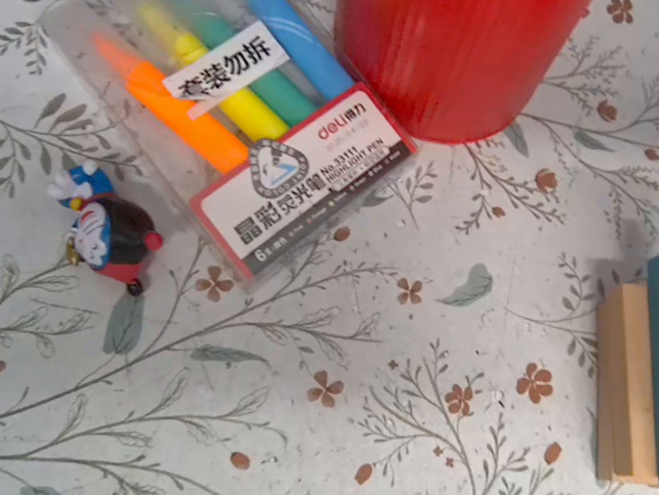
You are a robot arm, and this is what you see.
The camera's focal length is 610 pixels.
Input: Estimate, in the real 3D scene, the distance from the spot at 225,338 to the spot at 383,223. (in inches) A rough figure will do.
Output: roughly 3in
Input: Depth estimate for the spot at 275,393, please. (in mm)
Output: About 258mm.
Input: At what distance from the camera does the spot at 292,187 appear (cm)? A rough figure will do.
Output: Estimated at 27cm.
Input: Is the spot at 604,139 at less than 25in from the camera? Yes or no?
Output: yes
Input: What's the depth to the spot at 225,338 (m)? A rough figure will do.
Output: Roughly 0.26m.
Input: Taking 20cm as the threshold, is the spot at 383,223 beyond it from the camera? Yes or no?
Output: yes
